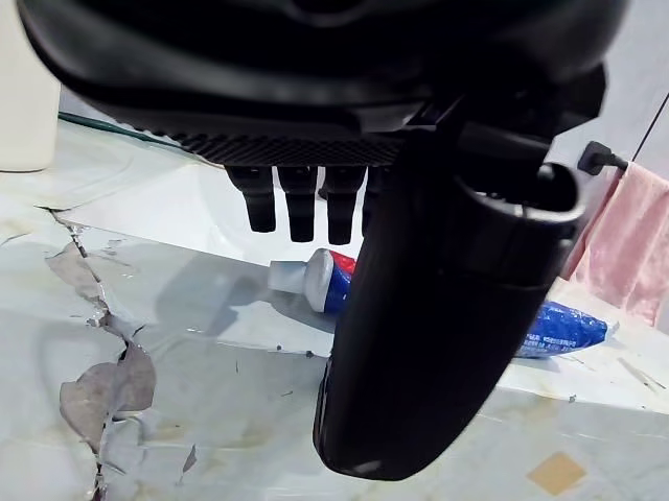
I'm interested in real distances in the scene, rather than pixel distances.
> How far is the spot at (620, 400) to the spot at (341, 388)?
198 mm
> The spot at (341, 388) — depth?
52 mm
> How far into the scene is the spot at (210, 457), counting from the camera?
134 mm
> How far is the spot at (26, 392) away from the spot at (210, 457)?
70 mm
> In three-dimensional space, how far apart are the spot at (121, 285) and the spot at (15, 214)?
88 mm
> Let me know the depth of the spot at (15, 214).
160 mm
